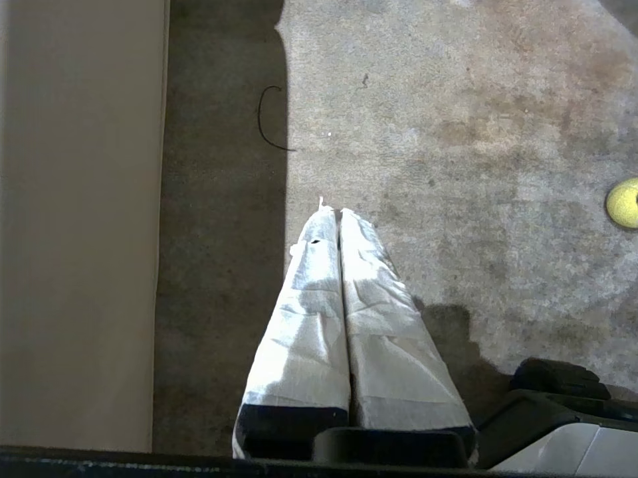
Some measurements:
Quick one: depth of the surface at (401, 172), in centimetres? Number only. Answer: 61
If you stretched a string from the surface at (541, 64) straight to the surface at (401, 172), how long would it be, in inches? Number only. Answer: 10
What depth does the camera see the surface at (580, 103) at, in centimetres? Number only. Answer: 62
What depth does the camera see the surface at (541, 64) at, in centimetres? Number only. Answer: 62
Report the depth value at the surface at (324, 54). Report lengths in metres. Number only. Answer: 0.61
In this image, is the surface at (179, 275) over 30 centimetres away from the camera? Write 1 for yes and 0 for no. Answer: 1
